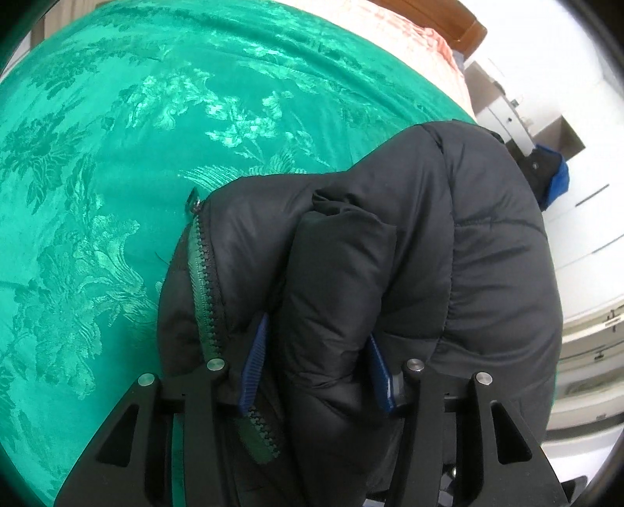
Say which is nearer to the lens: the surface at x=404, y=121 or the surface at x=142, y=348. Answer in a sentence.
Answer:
Depth-wise, of the surface at x=404, y=121 and the surface at x=142, y=348, the nearer is the surface at x=142, y=348.
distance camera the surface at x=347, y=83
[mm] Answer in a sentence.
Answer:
The camera depth at the surface at x=347, y=83 is 283 millimetres.
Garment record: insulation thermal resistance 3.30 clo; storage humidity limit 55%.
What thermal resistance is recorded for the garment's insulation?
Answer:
The garment's insulation has a recorded thermal resistance of 3.30 clo.
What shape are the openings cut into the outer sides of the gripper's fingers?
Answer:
Roughly triangular
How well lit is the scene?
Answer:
Brightly lit
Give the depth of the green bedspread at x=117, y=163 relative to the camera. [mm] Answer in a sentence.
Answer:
The camera is separated from the green bedspread at x=117, y=163 by 122 millimetres.
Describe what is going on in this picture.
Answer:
A black two-fingered gripper is holding a dark puffy garment with a zipper above a bed with a shiny green floral cover. Behind it are a wooden headboard, some pale pink fabric and white furniture with a blue item near it.
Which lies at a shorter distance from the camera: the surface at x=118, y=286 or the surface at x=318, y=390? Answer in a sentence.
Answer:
Comparing how far the surface at x=118, y=286 and the surface at x=318, y=390 are from the camera, the nearer is the surface at x=318, y=390.
